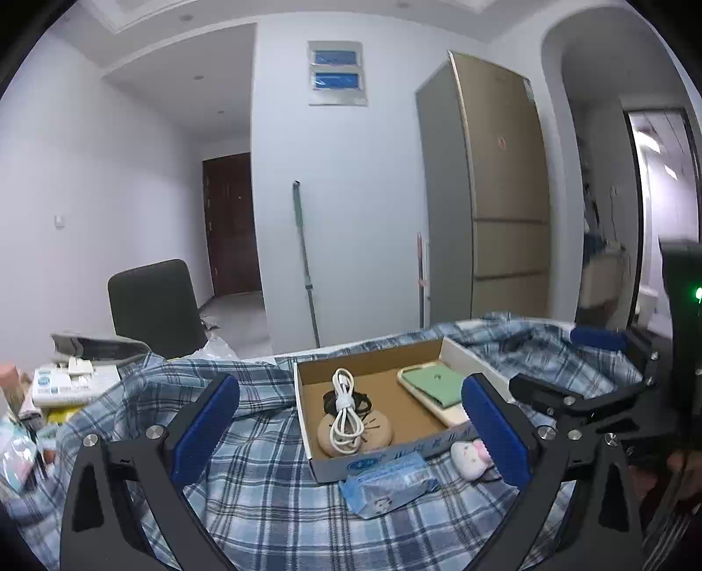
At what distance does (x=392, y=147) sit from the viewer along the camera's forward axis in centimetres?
132.7

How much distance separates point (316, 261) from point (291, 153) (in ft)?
1.972

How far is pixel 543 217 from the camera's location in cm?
104.1

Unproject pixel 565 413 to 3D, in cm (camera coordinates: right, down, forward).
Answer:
(11.0, 6.0, 9.6)

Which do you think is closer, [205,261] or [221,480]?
[221,480]

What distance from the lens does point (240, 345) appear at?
227.9 cm

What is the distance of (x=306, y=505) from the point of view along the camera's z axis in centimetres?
18.4

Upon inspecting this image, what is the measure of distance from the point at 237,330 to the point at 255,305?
34.14 inches

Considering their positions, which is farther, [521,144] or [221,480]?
[521,144]

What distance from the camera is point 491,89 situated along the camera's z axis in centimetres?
83.4

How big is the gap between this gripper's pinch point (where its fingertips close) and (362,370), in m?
0.271

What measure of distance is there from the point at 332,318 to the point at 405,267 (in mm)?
502

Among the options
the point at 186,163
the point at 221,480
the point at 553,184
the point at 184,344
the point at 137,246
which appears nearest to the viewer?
the point at 221,480

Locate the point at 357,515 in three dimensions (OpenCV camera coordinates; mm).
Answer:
(6, 185, 173)

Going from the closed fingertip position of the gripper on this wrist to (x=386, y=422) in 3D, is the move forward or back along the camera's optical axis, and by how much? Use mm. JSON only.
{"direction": "forward", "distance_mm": 140}

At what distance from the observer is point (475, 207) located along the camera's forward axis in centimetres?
97.8

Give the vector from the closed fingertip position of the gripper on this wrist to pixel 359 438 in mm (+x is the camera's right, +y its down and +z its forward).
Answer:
(9, 107, 113)

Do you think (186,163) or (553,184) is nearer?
(553,184)

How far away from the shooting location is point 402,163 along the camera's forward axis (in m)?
1.359

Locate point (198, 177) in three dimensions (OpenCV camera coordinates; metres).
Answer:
(-2.269, -1.777, 3.273)

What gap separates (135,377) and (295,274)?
1204 millimetres

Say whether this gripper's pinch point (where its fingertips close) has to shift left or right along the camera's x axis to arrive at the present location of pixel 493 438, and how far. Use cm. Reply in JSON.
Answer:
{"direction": "right", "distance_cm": 5.3}

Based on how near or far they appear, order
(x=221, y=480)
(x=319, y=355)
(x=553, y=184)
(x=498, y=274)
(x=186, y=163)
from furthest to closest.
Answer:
1. (x=186, y=163)
2. (x=553, y=184)
3. (x=498, y=274)
4. (x=319, y=355)
5. (x=221, y=480)

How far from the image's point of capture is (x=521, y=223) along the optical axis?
3.359ft

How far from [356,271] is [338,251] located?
145 millimetres

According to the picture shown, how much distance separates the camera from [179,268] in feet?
2.814

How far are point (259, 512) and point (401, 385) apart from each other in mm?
252
